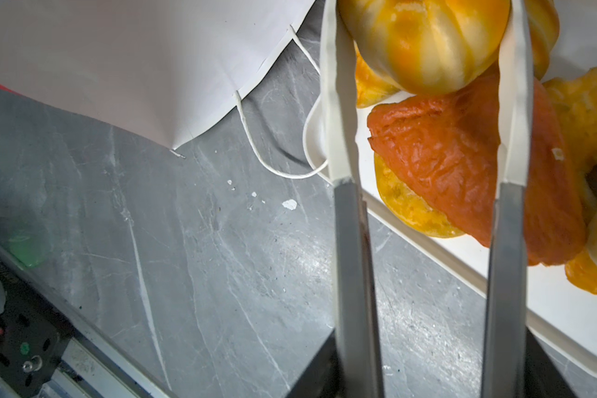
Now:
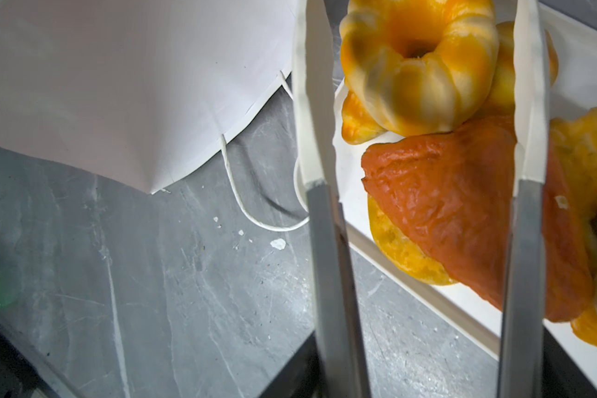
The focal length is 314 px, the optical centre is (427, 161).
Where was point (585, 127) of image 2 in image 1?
[583, 86]
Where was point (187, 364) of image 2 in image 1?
[209, 315]
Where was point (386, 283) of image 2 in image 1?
[393, 239]
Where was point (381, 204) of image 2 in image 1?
[387, 160]
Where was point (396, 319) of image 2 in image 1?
[402, 272]
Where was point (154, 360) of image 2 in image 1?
[178, 312]
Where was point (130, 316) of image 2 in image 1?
[154, 272]
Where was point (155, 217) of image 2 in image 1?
[171, 181]
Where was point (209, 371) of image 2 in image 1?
[230, 321]
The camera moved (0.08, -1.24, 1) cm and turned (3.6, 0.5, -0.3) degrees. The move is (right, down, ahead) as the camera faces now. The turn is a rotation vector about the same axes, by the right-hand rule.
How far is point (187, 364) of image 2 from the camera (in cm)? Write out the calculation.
Match in image 1: (209, 315)
Lens distortion: small, but non-square pixels can throw off triangulation
Depth ≈ 25.6 cm
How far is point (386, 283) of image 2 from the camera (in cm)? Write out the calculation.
Match in image 1: (393, 239)
Lens distortion: small, but non-square pixels can throw off triangulation
Depth ≈ 24.0 cm
